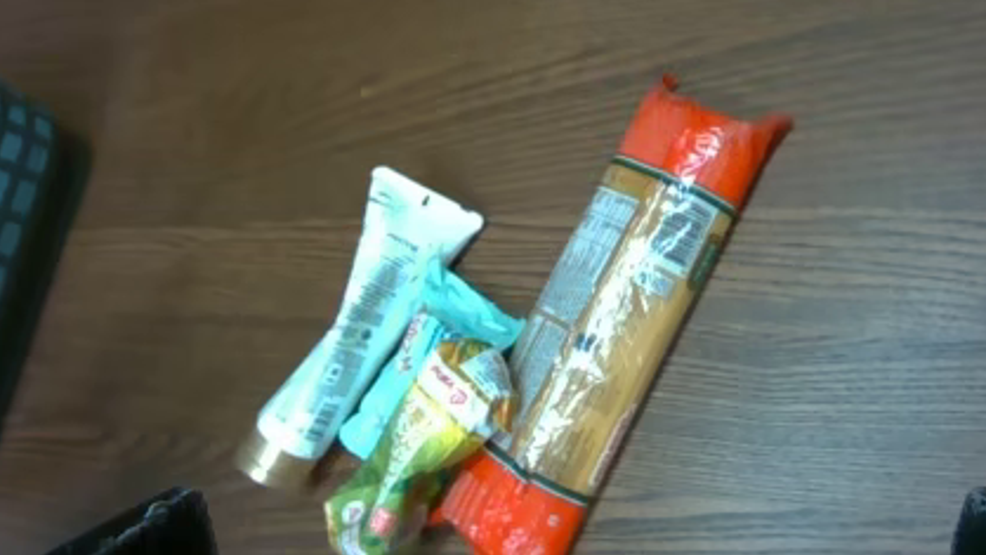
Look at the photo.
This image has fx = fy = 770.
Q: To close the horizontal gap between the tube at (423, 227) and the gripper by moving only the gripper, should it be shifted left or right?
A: left
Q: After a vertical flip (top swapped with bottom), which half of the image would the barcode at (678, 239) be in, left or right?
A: right
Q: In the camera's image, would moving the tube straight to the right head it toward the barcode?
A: yes
